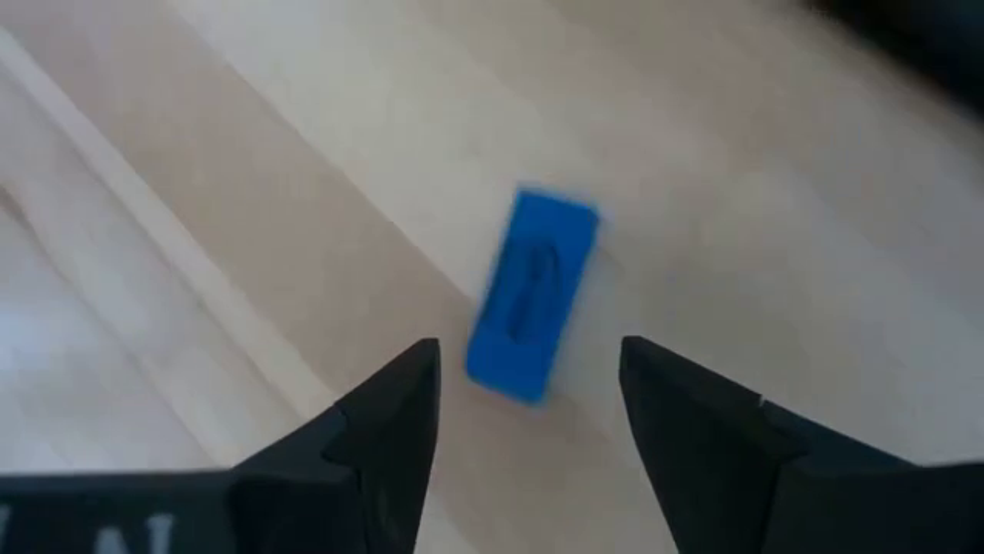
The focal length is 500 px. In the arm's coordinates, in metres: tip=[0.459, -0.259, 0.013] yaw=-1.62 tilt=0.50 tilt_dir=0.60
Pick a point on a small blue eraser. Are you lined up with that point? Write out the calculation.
Small blue eraser: at (548, 240)
Going straight down, the gripper lands at: (543, 358)
Error right in the image ≈ 0.001 m
Error up in the image ≈ 0.027 m
Image right, in the arm's axes = (cos(yaw), sin(yaw)) = (cos(-1.62), sin(-1.62)) = (-0.049, -0.999)
Image up, in the arm's axes = (-sin(yaw), cos(yaw)) = (0.999, -0.049)
Move = error right × image right + error up × image up = 0.001 × (-0.049, -0.999) + 0.027 × (0.999, -0.049) = (0.027, -0.002) m
Target = tip + move = (0.459, -0.259) + (0.027, -0.002) = (0.486, -0.261) m
Distance to move = √(0.027² + (-0.002)²) = 0.027 m
Lined up (within 0.02 m)? 0.027 ≥ 0.02, so no
